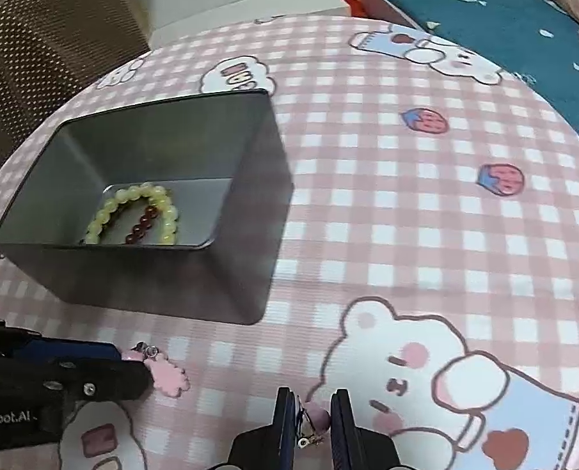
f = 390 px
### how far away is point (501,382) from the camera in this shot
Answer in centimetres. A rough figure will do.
15 centimetres.

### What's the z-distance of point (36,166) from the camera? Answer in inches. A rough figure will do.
8 inches.

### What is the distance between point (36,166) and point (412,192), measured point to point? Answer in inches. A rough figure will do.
9 inches.

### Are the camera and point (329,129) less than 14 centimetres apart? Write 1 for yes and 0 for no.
0

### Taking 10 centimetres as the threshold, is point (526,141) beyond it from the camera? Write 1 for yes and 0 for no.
1

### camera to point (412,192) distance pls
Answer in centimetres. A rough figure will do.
21 centimetres.

